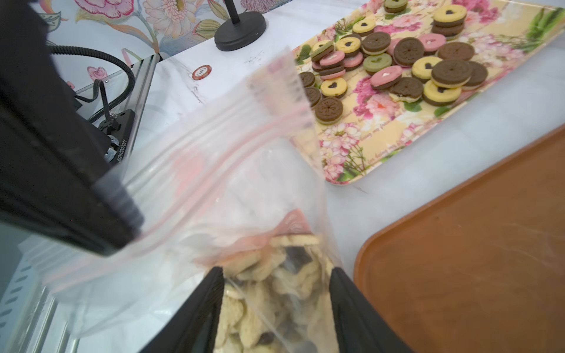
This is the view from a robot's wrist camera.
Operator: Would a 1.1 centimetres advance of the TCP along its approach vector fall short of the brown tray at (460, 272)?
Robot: Yes
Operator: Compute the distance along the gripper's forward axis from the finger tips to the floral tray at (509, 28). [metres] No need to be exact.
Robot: Looks like 0.20 metres.
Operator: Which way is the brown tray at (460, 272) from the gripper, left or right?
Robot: Right, that's it.
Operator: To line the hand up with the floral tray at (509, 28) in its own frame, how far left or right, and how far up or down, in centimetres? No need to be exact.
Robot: You'd move 26 centimetres to the right and 12 centimetres up.
